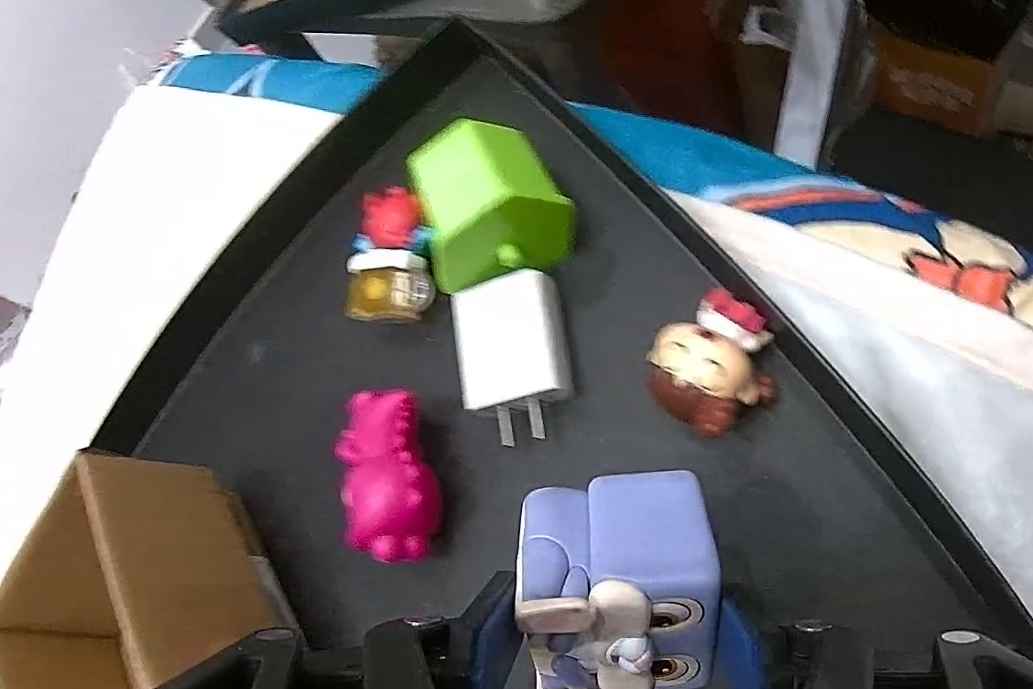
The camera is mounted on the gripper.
| the cardboard box seen at column 135, row 574 range from camera | 20.1 centimetres |
| the brown-haired doll seen at column 701, row 379 to the green toy block seen at column 497, row 213 straight line | 9.0 centimetres |
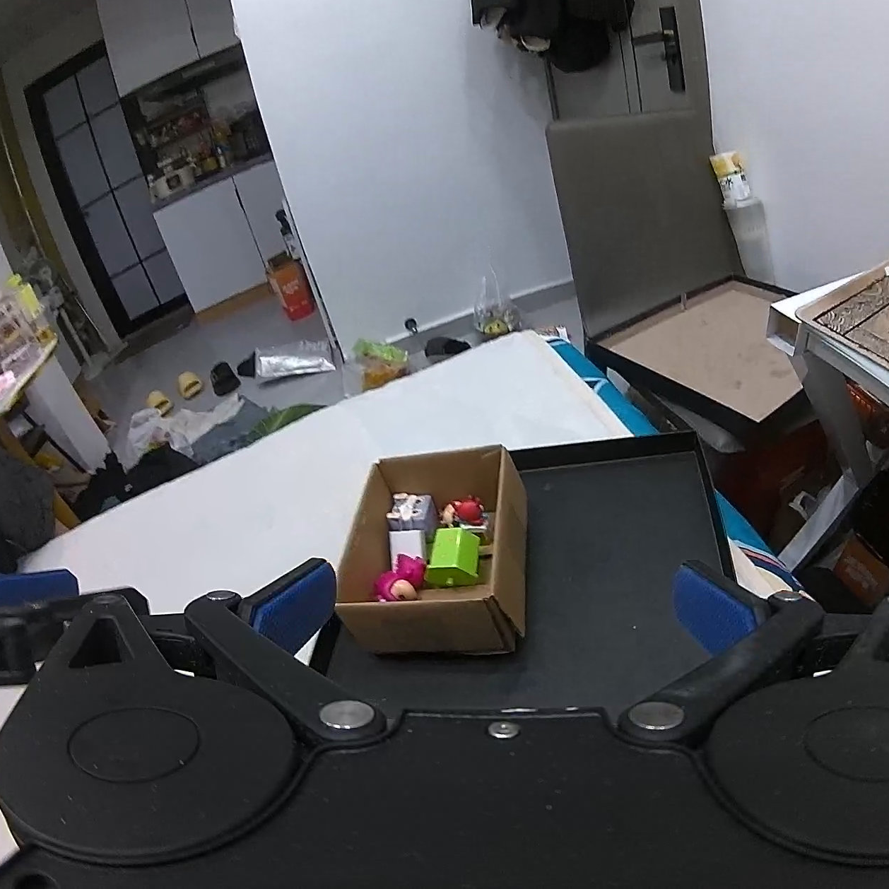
| the black tray seen at column 615, row 511 range from camera | 57.8 centimetres |
| the cardboard box seen at column 466, row 619 to the bright green block seen at column 454, row 555 straight line | 10.2 centimetres |
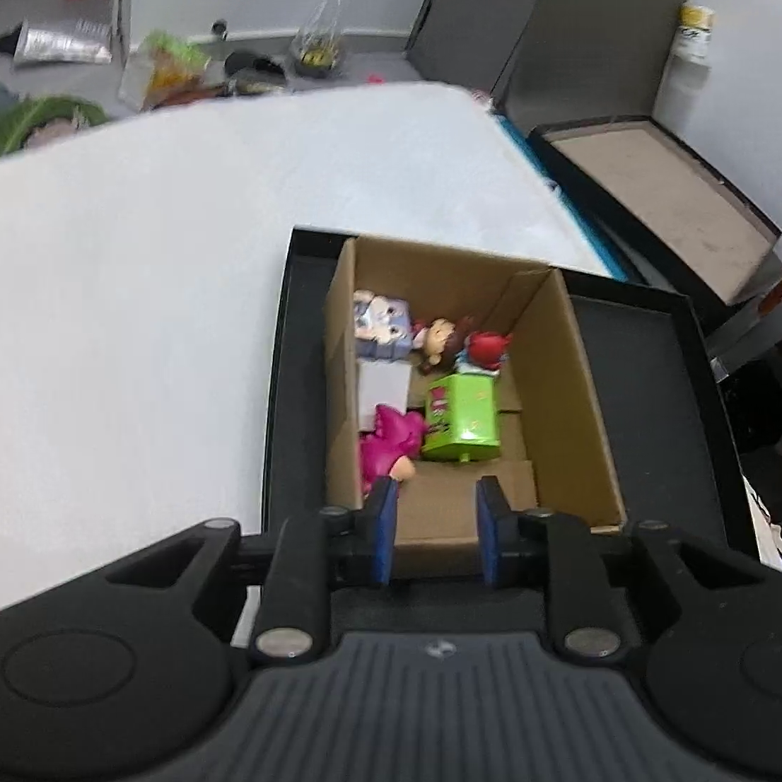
| the cardboard box seen at column 556, row 461 range from camera | 35.7 centimetres |
| the green toy block seen at column 462, row 400 to the black tray seen at column 662, row 406 straight line | 24.1 centimetres |
